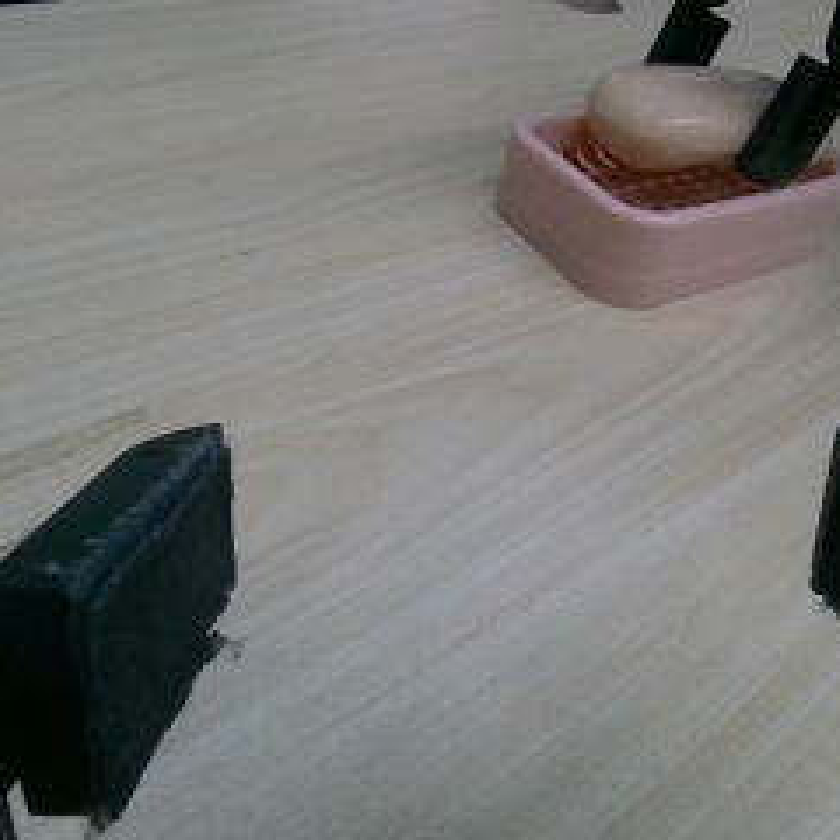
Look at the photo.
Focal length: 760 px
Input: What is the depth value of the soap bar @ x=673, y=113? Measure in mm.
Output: Somewhere near 258 mm.
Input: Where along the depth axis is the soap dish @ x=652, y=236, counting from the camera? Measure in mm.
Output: 247 mm, roughly.
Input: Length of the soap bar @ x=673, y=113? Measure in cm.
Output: It's about 5.6 cm long.
